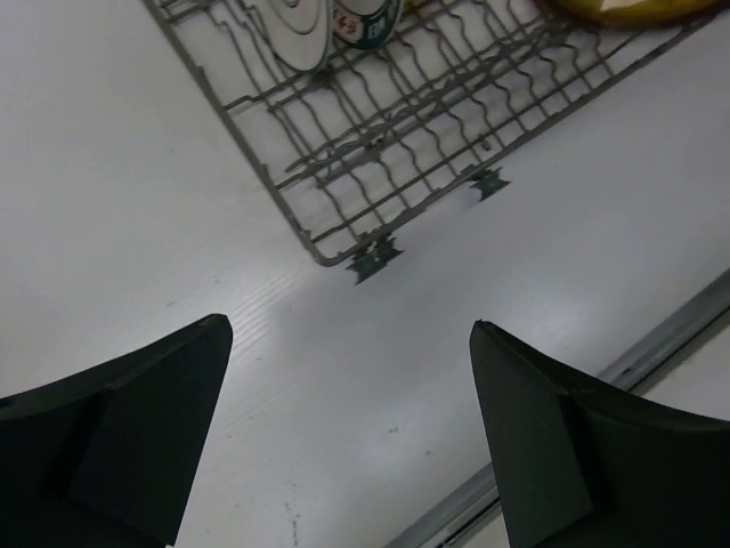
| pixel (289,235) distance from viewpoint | 41.3 centimeters |
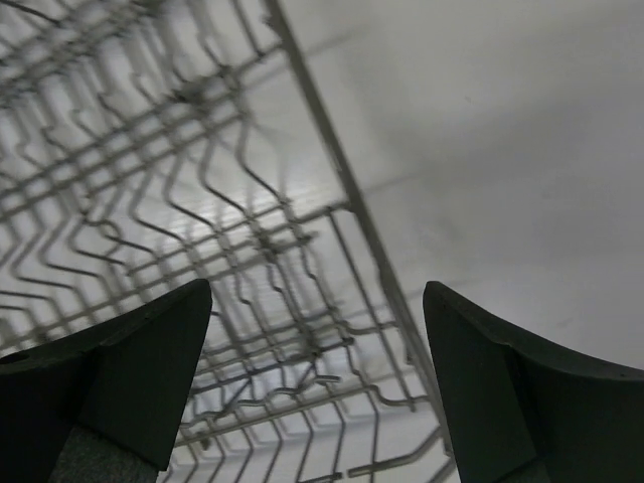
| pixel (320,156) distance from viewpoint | 28.6 centimeters |
